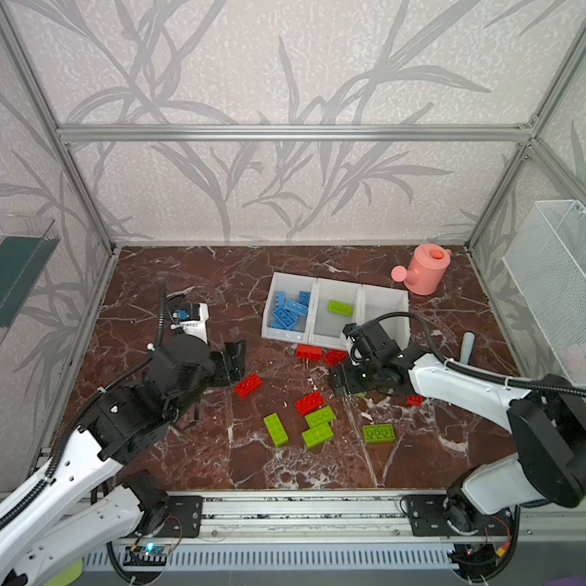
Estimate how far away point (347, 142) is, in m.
1.01
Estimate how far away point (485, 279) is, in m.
1.20
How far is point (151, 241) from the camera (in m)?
1.27
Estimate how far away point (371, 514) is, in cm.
76.4
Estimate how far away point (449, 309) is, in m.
1.07
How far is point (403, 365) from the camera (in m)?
0.63
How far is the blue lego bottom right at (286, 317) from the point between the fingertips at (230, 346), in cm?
30.1
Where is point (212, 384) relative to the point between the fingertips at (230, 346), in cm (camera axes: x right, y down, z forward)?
-1.7, 4.0, -10.7
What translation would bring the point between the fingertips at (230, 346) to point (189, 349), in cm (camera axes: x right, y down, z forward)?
-3.3, -3.3, -20.1
